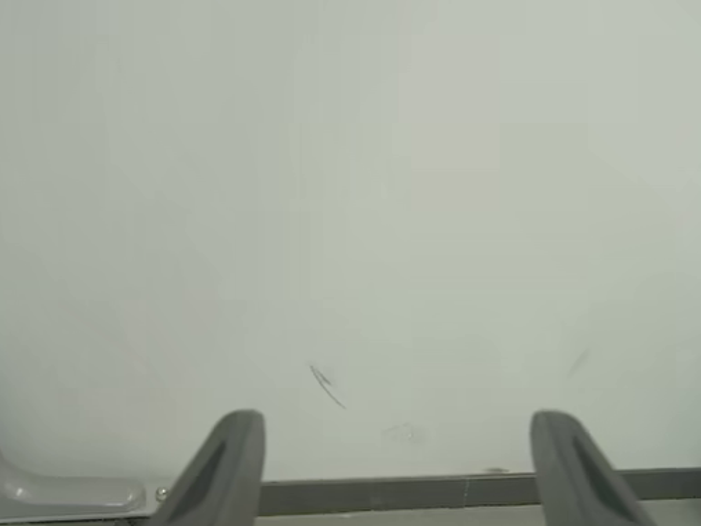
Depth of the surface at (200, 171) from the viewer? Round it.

about 55 cm

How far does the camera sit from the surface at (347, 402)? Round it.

about 66 cm

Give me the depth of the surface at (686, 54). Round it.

about 52 cm

